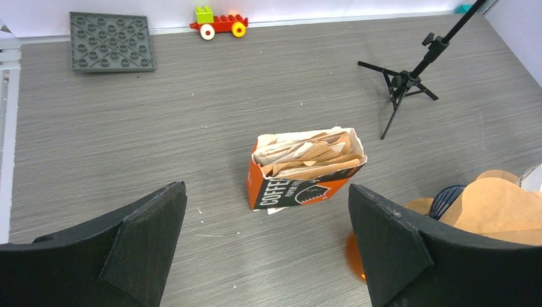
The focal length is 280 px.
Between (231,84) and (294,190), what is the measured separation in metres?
0.260

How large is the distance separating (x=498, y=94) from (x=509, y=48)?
0.195 meters

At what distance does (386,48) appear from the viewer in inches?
25.38

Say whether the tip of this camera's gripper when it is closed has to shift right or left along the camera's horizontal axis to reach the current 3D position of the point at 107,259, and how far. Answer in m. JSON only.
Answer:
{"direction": "left", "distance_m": 0.044}

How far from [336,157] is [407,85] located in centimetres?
27.0

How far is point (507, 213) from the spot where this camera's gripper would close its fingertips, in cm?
22.5

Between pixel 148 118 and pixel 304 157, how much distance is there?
288 mm

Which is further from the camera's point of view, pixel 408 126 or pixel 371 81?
pixel 371 81

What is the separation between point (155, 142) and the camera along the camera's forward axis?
450mm

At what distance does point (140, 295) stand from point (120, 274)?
0.020 m

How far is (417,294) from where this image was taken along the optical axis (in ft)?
0.263

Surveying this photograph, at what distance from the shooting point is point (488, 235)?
0.223 m

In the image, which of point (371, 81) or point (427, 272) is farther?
point (371, 81)

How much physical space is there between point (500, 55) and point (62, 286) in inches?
37.61

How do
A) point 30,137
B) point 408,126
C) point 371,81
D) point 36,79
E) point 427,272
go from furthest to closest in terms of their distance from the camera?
point 371,81 → point 408,126 → point 36,79 → point 30,137 → point 427,272

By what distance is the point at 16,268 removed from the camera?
0.166 feet

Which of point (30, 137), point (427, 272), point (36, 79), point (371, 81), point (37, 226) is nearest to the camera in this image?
point (427, 272)

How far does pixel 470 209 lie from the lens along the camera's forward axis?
0.229 meters

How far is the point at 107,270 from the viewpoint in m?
0.078

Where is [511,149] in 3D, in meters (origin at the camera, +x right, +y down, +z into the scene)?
(0.506, -0.011, 0.575)

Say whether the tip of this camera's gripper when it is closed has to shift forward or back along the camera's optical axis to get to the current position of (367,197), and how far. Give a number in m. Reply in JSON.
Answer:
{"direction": "back", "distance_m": 0.029}

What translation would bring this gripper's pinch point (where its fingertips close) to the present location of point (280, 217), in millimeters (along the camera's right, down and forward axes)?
(18, 79, 282)

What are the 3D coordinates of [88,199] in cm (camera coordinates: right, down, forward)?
(-26.3, 6.4, 39.5)

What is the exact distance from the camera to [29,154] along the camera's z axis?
0.408 meters

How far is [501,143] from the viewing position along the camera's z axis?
57.8 centimetres

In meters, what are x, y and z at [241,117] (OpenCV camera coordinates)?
(-0.053, -0.068, 0.497)

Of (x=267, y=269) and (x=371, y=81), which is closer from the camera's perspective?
(x=267, y=269)
